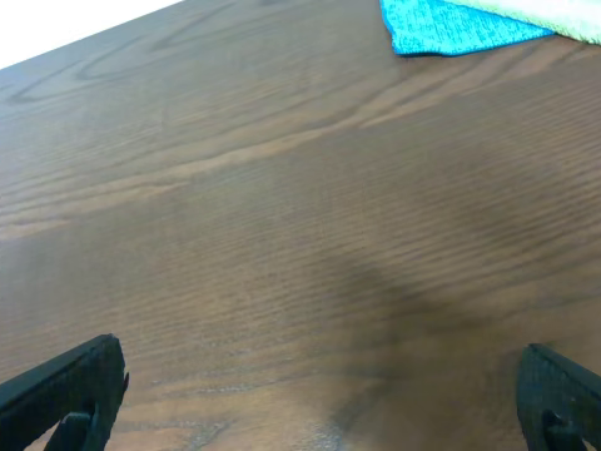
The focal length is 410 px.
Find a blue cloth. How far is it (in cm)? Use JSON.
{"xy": [460, 25], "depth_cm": 33.2}
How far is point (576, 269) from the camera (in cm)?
20.0
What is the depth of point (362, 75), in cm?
33.6
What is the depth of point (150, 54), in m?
0.46
